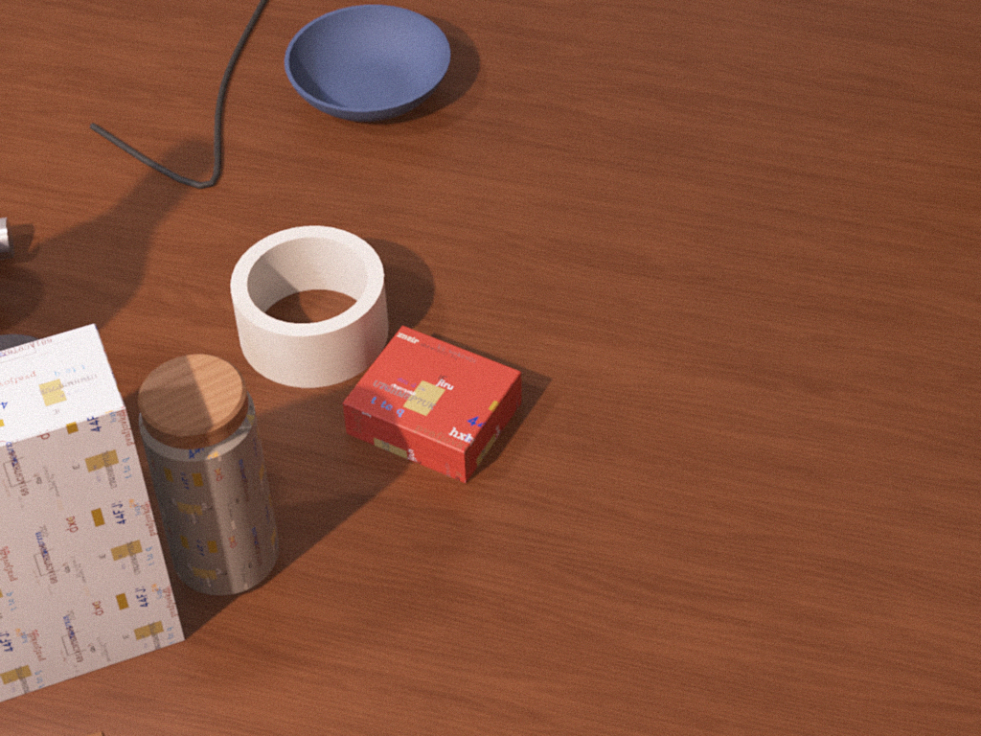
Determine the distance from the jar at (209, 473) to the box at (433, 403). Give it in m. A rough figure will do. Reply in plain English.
Somewhere around 0.2 meters.

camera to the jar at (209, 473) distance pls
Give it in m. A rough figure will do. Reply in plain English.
It's roughly 1.0 meters from the lens.

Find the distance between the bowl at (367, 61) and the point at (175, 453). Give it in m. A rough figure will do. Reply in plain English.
It's about 0.5 meters.

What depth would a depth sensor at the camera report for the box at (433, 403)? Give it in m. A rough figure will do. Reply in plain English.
Looks like 1.2 meters.

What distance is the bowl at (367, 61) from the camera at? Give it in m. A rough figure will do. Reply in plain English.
I'd say 1.4 meters.

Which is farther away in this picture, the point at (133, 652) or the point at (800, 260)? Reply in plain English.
The point at (800, 260), it's more distant.

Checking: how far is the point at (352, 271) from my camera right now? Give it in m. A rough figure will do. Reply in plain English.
Looks like 1.3 meters.

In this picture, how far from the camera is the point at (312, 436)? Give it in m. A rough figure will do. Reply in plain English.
1.2 meters, roughly.

